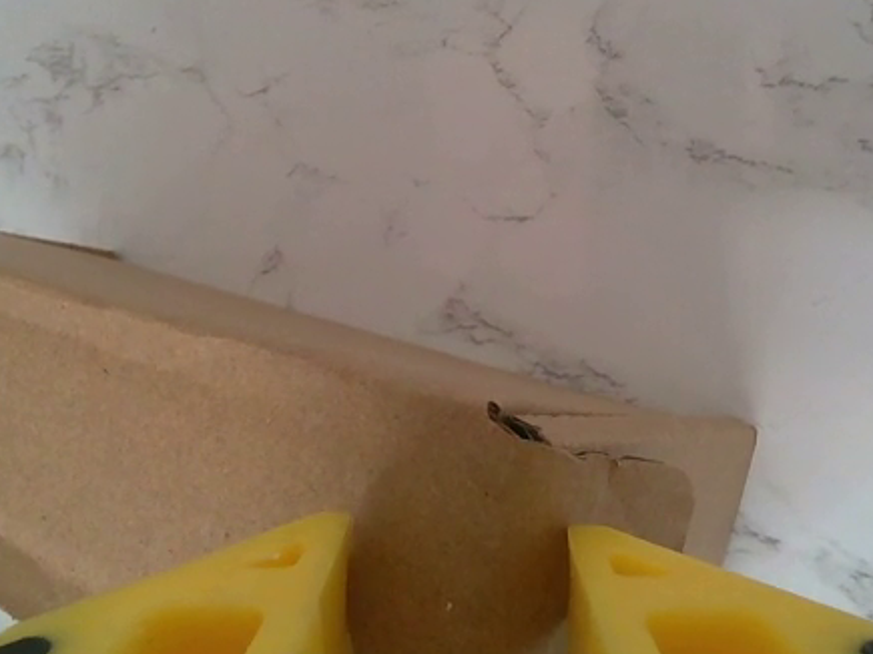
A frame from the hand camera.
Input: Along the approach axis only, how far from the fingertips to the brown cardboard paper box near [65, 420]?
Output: The brown cardboard paper box: 3 cm.
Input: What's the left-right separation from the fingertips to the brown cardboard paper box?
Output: Best guess: 6 cm to the left.
